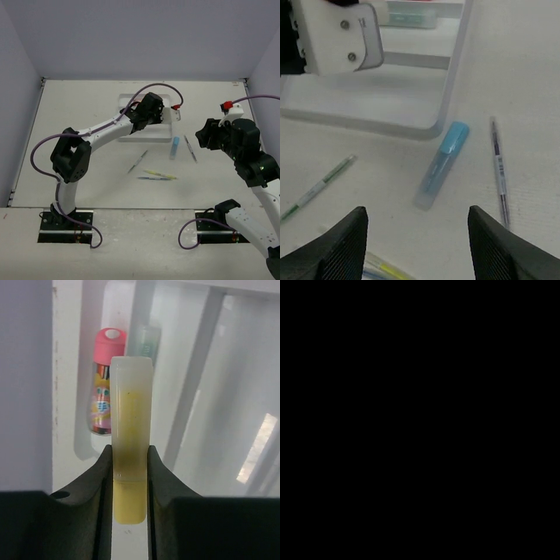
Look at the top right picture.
Input: How far do I shift left or right to line up with the light-blue highlighter located at (441,163) (cm)?
Output: 2.6 centimetres right
Input: Tell me the distance between the camera and the light-blue highlighter located at (441,163). (in cm)
Output: 42.6 centimetres
